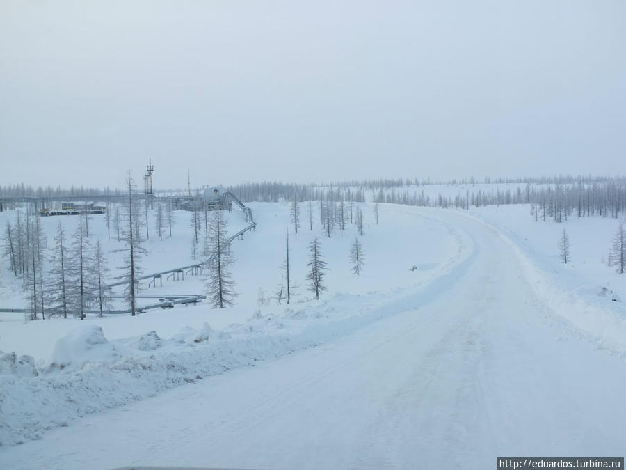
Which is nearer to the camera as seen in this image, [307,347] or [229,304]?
[307,347]

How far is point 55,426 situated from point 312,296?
130 feet

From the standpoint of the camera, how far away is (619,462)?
201 inches

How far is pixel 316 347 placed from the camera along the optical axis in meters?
11.3

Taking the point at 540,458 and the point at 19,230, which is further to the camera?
the point at 19,230

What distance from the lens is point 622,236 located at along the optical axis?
61.1 m

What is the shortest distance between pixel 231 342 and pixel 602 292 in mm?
15083

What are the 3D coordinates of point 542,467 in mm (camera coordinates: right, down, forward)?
(2677, 2714, 5086)

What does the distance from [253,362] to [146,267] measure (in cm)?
6788

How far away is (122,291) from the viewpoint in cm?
5856

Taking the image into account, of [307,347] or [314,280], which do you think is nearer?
[307,347]

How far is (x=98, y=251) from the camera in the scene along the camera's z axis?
42.8m

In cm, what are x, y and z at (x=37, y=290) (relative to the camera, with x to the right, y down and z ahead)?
(-2679, 542, 4241)

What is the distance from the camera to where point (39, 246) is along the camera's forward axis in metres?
63.2

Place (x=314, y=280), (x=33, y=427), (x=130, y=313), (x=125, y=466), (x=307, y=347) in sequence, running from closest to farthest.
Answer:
(x=125, y=466) < (x=33, y=427) < (x=307, y=347) < (x=130, y=313) < (x=314, y=280)

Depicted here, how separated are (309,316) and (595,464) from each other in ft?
32.3

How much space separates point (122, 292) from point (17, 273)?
23.9 meters

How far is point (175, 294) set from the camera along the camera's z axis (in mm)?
50500

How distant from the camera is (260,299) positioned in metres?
34.0

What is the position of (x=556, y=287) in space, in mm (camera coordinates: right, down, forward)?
(10678, 2291, 19125)

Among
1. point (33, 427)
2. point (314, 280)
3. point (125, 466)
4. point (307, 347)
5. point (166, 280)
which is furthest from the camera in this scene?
point (166, 280)

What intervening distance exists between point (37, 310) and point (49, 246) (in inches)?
1823

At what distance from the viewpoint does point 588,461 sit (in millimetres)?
5145
